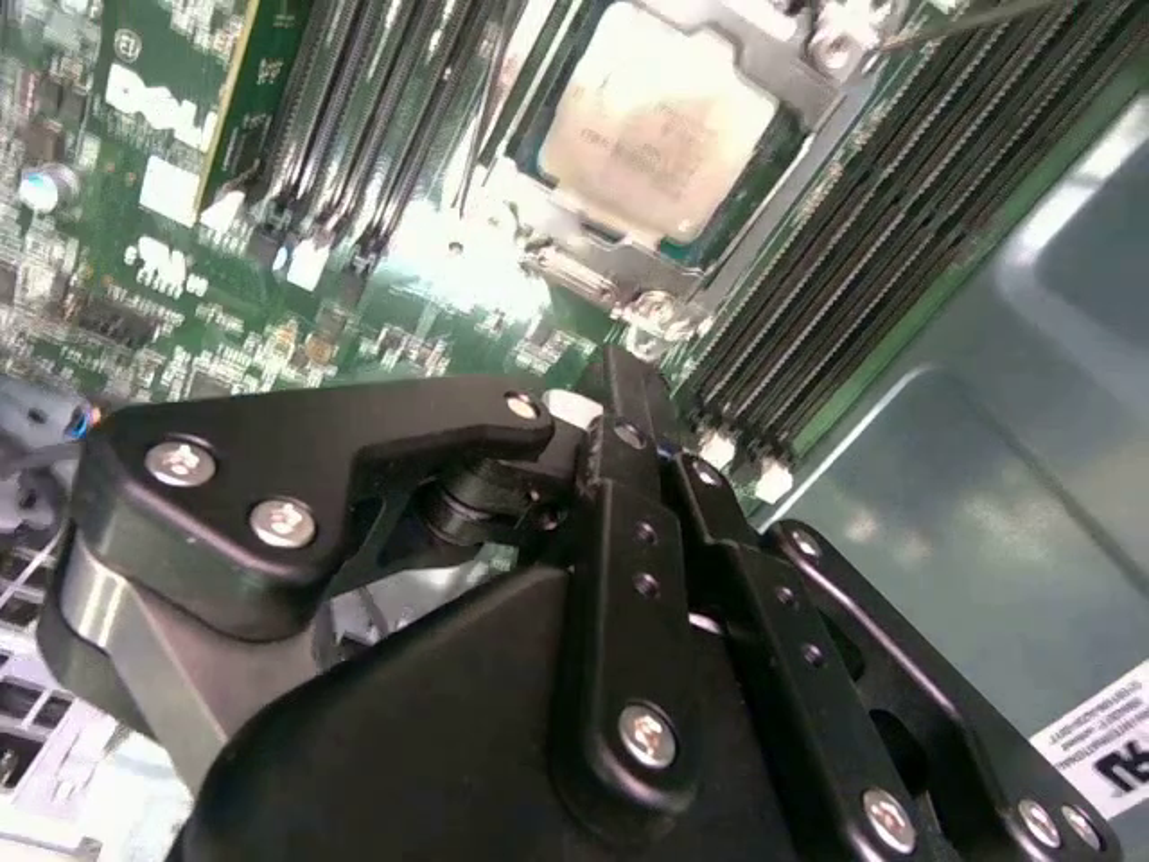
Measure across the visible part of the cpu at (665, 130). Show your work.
True size ~ 4.3 cm
Edge pixels: (569, 81), (742, 171)
Size in pixels = sqrt((742 - 569)**2 + (171 - 81)**2) = 195 px
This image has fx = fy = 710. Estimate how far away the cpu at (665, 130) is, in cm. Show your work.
Distance = focal length * true size / size in pixels = 710 * 4.3 / 195 = 15.7 cm
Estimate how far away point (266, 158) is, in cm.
16.3
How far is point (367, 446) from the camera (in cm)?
8.9
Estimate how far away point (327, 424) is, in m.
0.089
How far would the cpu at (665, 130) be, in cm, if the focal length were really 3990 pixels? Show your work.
Distance = focal length * true size / size in pixels = 3990 * 4.3 / 195 = 88.0 cm
